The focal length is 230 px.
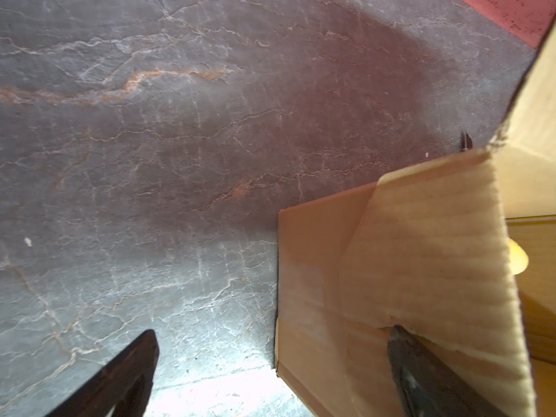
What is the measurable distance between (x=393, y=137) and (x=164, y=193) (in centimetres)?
27.5

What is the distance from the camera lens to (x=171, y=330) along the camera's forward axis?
0.174 metres

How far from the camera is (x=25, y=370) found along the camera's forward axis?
0.455ft

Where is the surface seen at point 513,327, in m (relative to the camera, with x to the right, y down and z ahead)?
(0.064, 0.030, 0.066)

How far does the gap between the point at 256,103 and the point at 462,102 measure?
35.7 cm

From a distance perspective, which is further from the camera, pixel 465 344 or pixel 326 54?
pixel 326 54

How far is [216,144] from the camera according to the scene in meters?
0.203

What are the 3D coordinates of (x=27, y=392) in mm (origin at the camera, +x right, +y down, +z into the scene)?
(-150, 103, 138)

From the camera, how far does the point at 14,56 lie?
152mm

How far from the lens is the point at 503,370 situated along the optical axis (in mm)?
67

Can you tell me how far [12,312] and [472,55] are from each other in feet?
2.114

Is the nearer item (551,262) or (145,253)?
(145,253)

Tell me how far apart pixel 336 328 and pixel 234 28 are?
0.253 metres

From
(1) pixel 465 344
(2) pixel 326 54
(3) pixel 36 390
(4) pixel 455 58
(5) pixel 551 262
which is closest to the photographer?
(1) pixel 465 344

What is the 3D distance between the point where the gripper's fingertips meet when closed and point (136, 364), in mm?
48

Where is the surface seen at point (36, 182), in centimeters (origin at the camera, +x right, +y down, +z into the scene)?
(-15.8, -1.6, 15.0)

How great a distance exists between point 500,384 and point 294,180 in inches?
7.34

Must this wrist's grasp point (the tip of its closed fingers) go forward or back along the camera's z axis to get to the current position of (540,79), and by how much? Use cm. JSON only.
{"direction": "back", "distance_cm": 2.5}

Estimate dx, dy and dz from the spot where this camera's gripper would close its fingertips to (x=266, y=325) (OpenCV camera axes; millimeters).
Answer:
(-8, 44, 110)

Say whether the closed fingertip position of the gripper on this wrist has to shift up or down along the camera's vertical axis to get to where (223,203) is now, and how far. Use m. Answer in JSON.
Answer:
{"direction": "up", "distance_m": 0.054}

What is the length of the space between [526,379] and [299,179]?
0.626 feet

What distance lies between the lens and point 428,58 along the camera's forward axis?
0.355 metres

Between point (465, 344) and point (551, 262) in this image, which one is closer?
point (465, 344)

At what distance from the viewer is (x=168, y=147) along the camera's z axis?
0.612 ft

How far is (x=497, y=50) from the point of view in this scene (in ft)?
1.485

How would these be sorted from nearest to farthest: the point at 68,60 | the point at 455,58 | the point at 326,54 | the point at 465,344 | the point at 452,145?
the point at 465,344
the point at 68,60
the point at 326,54
the point at 452,145
the point at 455,58

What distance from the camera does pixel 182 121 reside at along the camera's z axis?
19.4 cm
